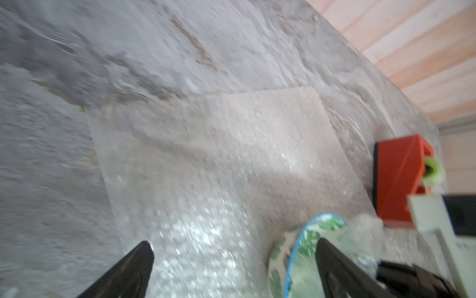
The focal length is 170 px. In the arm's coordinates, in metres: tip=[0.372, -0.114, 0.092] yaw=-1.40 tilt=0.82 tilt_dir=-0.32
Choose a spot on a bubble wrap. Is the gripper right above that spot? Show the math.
Bubble wrap: at (222, 169)
Where the gripper would land: (197, 225)
Error right in the image ~ 0.024 m
Error up in the image ~ 0.053 m
Image right, in the arm's axes = (cos(yaw), sin(yaw)) = (cos(-1.40), sin(-1.40)) = (0.170, -0.985)
Image up, in the arm's axes = (-sin(yaw), cos(yaw)) = (0.985, 0.170)
Move = error right * image right + error up * image up = 0.024 * (0.170, -0.985) + 0.053 * (0.985, 0.170) = (0.056, -0.015) m
Goal = tip + move = (0.372, -0.114) + (0.056, -0.015) = (0.428, -0.129) m
Length of the move = sqrt(0.056**2 + (-0.015)**2) = 0.058 m
Lined up (within 0.02 m)? 0.058 >= 0.02, so no
